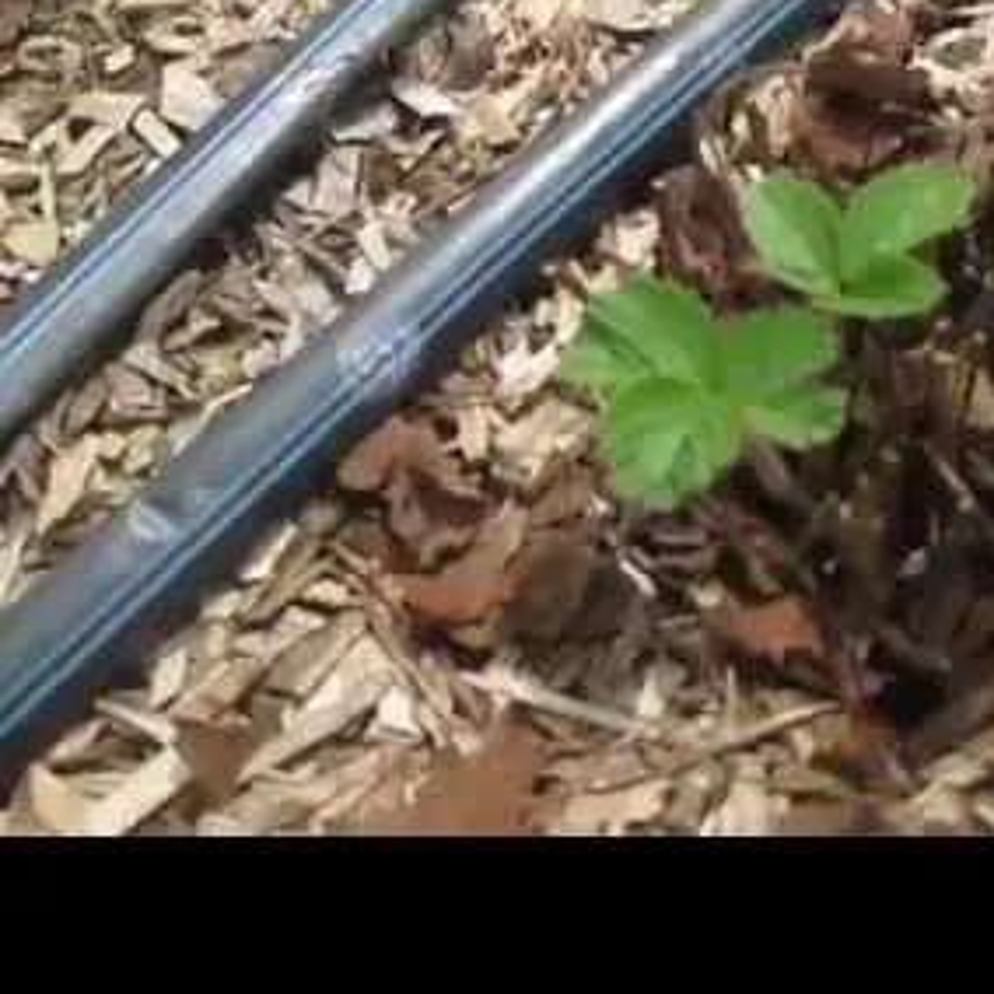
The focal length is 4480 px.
Longest side of the light colored wood chip near x=316, y=726 — how long?
Answer: close to 0.037m
How far into the scene is the light colored wood chip near x=316, y=726, counting from the camera?
Answer: I'd say 0.915m.
